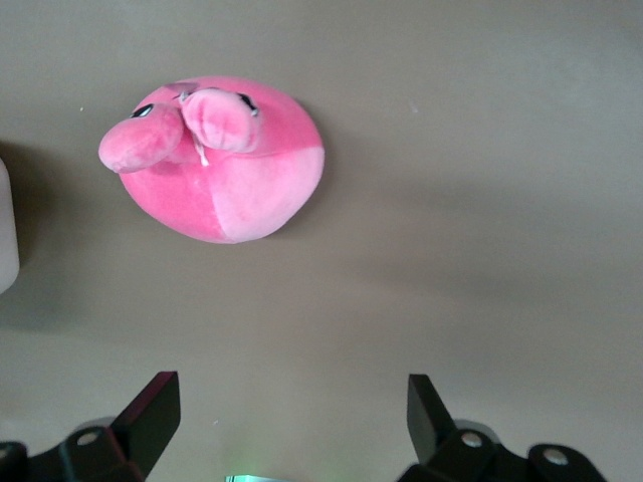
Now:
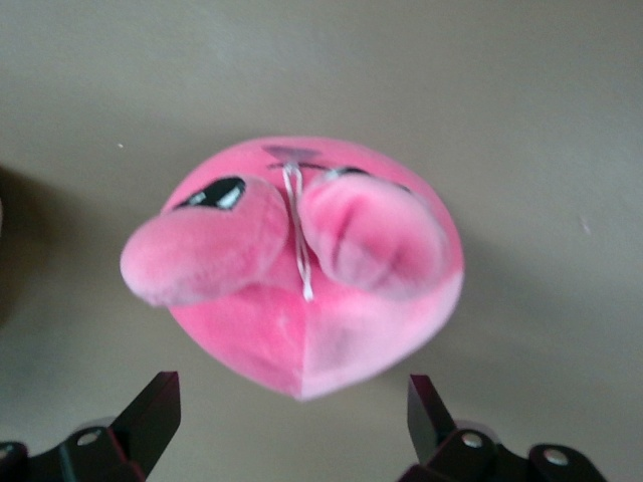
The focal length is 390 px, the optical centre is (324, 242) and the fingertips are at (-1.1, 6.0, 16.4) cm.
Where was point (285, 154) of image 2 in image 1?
[178, 87]
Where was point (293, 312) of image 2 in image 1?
[201, 175]
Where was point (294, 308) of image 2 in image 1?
[201, 173]
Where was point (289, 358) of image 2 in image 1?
[206, 204]
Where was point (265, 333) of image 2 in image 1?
[190, 193]
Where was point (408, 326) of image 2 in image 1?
[279, 181]
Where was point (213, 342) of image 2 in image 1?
[167, 214]
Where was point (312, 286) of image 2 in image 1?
[206, 157]
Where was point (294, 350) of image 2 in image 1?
[207, 198]
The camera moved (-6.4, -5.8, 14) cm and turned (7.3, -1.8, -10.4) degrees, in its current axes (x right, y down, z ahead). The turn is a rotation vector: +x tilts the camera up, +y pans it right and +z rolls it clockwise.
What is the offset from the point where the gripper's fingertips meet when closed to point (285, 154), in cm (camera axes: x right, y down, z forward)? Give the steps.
Match in image 1: (178, 87)
Lens distortion: small
Corrected for the turn = (178, 87) rotated by (-7.3, 1.8, 10.4) degrees = (222, 122)
Disparity in x = 222 - 285 = -63 px
Pixels from centre = 222 - 324 = -102 px
Depth = (focal length * move right - pixels from centre * move ahead) / disparity = (390 * (-6.4) - (-102) * 14) / (-63) = (-2496 - (-1428)) / (-63) = -1068 / (-63) = 17.0 cm
Right of the camera = (x - centre x) * depth / focal length = (285 - 324) * 17.0 / 390 = -1.7 cm
Down from the camera = (y - centre y) * depth / focal length = (154 - 242) * 17.0 / 390 = -3.8 cm
From the fingertips = (right, down, depth) - fingertips = (-1.7, -3.8, 17.0) - (-1.1, 6.0, 16.4) = (-0.6, -9.8, 0.6) cm
Between the fingers? no
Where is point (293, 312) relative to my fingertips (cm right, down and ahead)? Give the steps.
Match in image 1: (201, 175)
Lens distortion: small
Corrected for the turn = (201, 175) rotated by (-7.3, 1.8, 10.4) degrees = (226, 206)
Disparity in y = 206 - 312 = -106 px
Pixels from centre = 206 - 242 = -36 px
Depth = (focal length * move down - pixels from centre * move ahead) / disparity = (390 * (-5.8) - (-36) * 14) / (-106) = (-2262 - (-504)) / (-106) = -1758 / (-106) = 16.6 cm
Right of the camera = (x - centre x) * depth / focal length = (293 - 324) * 16.6 / 390 = -1.3 cm
Down from the camera = (y - centre y) * depth / focal length = (312 - 242) * 16.6 / 390 = 3.0 cm
From the fingertips = (right, down, depth) - fingertips = (-1.3, 3.0, 16.6) - (-1.1, 6.0, 16.4) = (-0.2, -3.0, 0.2) cm
Between the fingers? no
